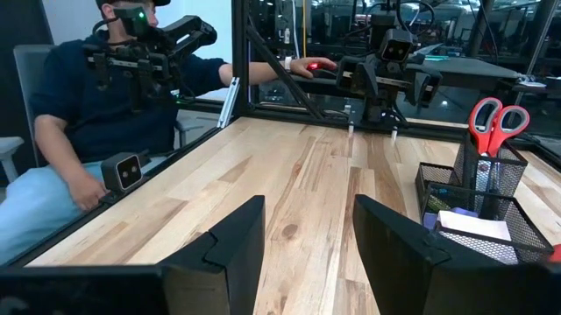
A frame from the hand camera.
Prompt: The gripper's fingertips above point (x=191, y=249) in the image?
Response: Yes.

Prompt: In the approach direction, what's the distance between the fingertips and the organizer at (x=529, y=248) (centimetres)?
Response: Approximately 14.2 centimetres.

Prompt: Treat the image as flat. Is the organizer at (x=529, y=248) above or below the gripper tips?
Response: The organizer at (x=529, y=248) appears below the gripper tips in the image.

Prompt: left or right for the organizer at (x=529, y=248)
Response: My answer: right.

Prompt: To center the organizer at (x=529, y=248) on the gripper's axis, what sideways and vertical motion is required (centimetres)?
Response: Shift 24.0 centimetres right and 13.4 centimetres down.

